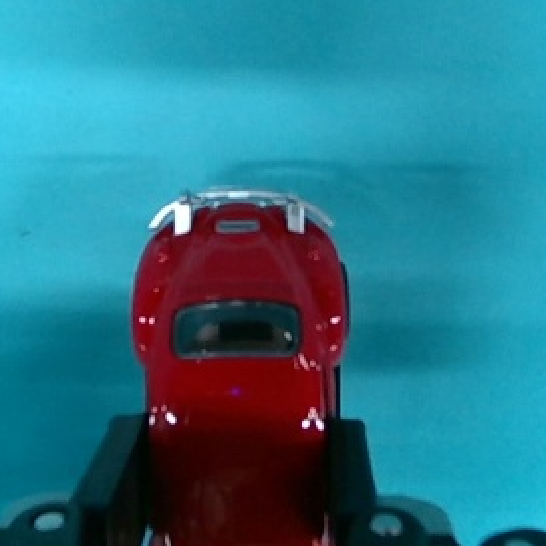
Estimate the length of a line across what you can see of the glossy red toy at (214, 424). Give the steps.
Physical size ≈ 3.3 cm
Endpoints: (149, 424), (322, 424)
Size in the image = 322 - 149 = 173 px
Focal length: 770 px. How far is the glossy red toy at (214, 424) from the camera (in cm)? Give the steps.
Distance = focal length × physical size / size in the image = 770 × 3.3 / 173 = 14.7 cm
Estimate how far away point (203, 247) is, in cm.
15.9
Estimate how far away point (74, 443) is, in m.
0.221
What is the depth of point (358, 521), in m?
0.116
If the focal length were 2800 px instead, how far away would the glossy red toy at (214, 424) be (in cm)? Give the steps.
Distance = focal length × physical size / size in the image = 2800 × 3.3 / 173 = 53.4 cm
